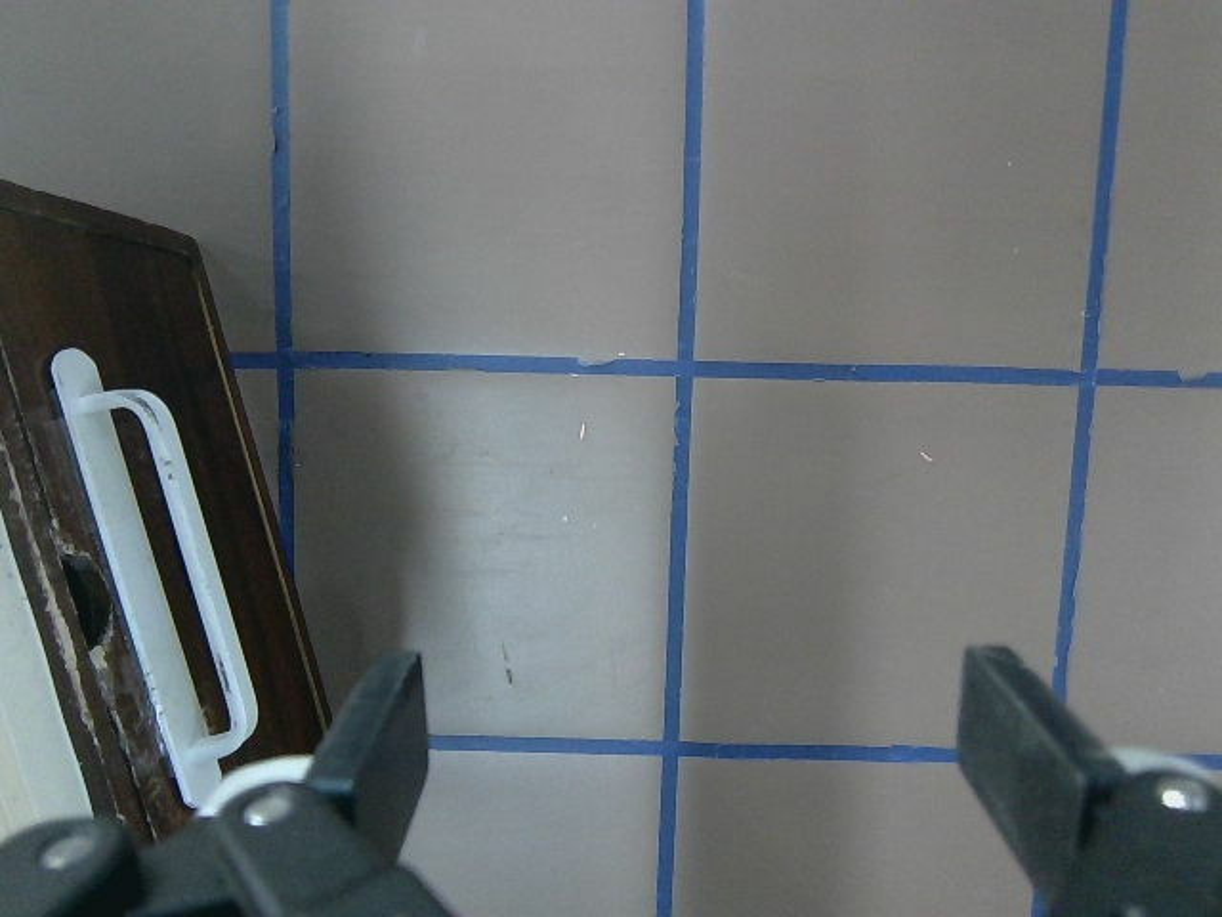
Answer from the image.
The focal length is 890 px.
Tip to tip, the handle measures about 16.0 cm.
